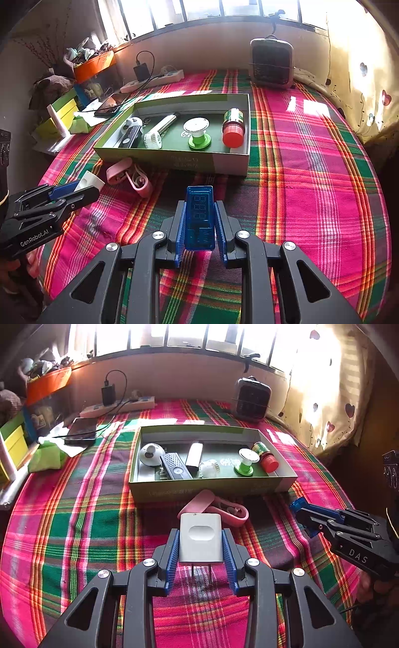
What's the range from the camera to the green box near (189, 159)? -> The depth at the green box near (189, 159) is 17.4 cm.
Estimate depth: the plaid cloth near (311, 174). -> Seen from the camera, the plaid cloth near (311, 174) lies at a depth of 15.5 cm.
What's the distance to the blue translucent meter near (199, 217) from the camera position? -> From the look of it, the blue translucent meter near (199, 217) is 11.4 cm from the camera.
